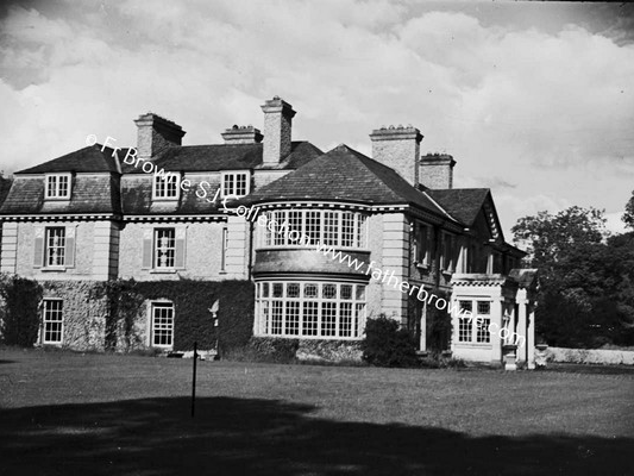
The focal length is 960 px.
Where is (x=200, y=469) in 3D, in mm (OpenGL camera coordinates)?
(-1301, -2583, -10745)

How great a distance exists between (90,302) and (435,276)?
44.3 ft

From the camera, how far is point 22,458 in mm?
11121

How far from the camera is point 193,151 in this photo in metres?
40.2

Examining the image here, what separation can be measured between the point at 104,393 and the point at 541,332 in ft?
111

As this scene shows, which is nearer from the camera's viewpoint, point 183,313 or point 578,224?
point 183,313

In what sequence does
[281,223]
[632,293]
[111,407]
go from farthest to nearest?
[632,293] → [281,223] → [111,407]

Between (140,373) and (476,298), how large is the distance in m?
18.0

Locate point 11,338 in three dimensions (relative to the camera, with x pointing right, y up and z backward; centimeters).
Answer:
(-1217, -400, -3825)

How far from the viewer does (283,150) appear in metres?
37.4

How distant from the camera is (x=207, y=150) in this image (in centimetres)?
4005

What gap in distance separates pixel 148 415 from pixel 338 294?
17807 mm

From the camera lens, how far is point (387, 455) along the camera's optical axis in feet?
39.5

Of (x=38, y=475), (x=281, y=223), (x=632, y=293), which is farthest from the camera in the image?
(x=632, y=293)

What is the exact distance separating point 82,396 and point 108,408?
191cm

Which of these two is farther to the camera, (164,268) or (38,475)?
(164,268)

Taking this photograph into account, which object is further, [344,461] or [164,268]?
[164,268]

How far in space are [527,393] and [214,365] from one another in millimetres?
10318

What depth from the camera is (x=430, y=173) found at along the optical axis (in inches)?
1791

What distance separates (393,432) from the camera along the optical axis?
14059 millimetres

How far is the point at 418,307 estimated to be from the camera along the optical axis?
34.9 m

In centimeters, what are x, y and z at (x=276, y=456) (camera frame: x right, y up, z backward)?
(-49, -267, -1176)

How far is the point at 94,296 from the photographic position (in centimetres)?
3772
